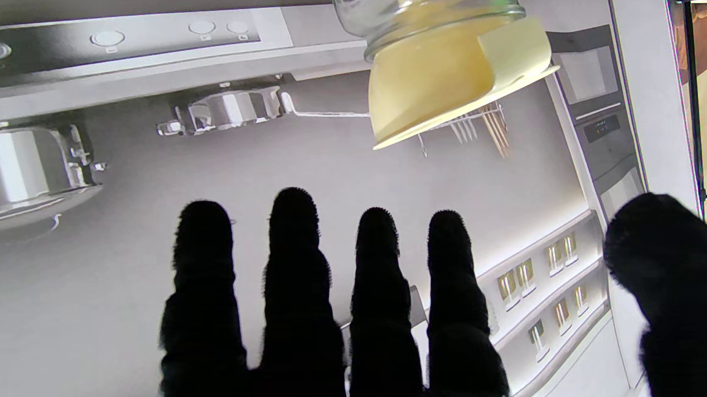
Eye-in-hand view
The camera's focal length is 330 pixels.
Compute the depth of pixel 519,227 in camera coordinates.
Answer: Around 61.5 centimeters.
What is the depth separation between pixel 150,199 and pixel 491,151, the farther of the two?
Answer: Around 21.7 centimeters.
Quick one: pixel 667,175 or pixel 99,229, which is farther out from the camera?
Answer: Pixel 667,175.
